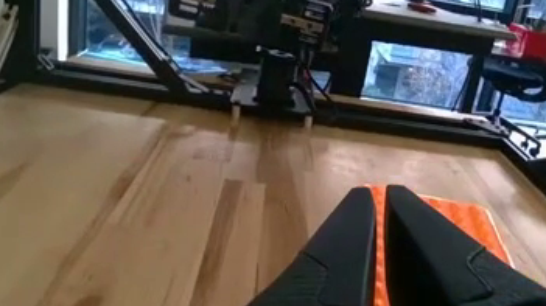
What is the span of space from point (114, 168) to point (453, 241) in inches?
19.50

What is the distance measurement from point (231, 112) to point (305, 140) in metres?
0.128

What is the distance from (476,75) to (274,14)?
90.59 inches

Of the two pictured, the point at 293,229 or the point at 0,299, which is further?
the point at 293,229

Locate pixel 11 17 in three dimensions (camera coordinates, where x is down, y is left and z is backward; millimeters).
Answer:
(-173, 329, -664)

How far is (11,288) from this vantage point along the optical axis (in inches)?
14.03

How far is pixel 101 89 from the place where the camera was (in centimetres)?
73.3

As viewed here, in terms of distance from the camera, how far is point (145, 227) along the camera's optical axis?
1.453 feet

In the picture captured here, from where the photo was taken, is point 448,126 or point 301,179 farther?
point 448,126

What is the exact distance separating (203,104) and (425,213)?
2.188 feet

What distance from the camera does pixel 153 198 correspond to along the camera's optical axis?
488mm

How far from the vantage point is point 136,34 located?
2.269ft

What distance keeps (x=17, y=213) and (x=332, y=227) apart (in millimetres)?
416

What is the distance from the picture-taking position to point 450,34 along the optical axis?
1.043 m

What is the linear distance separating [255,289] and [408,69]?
2.463 m

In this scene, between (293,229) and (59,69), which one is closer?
(293,229)

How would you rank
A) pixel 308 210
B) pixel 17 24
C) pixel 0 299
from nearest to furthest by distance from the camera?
pixel 0 299 → pixel 308 210 → pixel 17 24

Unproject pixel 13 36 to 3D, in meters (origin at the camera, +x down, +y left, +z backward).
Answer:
(-0.151, 0.331, -0.672)

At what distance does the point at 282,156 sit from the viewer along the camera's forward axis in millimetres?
622

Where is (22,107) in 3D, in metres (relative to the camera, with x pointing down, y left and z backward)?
(-0.056, 0.304, -0.647)

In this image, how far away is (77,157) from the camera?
1.786 feet

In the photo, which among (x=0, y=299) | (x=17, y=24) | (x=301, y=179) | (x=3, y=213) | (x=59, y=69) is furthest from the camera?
(x=59, y=69)

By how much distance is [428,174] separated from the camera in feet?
2.060
